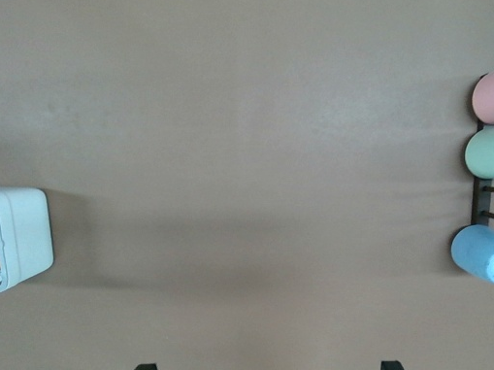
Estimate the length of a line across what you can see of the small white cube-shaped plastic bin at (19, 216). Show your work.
Real size ≈ 14.2 cm
Edge pixels: (17, 187), (17, 283)
Size in pixels = 283 − 187 = 96 px
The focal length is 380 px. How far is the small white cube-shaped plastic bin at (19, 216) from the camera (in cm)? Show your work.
Distance from the camera = focal length × real size ÷ size in pixels = 380 × 14.2 ÷ 96 = 56.2 cm
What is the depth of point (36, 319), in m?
0.68
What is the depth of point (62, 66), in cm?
59.0
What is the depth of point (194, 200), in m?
0.63
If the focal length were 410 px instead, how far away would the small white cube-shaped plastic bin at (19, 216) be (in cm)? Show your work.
Distance from the camera = focal length × real size ÷ size in pixels = 410 × 14.2 ÷ 96 = 60.6 cm
